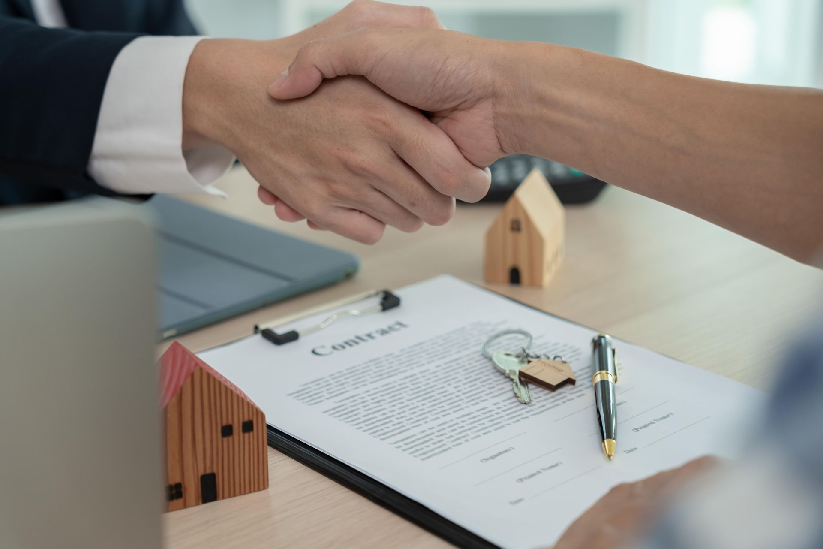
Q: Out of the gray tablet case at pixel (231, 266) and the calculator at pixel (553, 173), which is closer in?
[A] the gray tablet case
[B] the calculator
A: A
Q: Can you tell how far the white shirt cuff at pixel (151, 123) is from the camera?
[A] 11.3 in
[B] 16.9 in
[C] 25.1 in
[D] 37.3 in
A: D
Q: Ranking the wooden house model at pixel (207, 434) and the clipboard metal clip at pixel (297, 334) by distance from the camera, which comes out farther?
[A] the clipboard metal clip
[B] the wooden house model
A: A
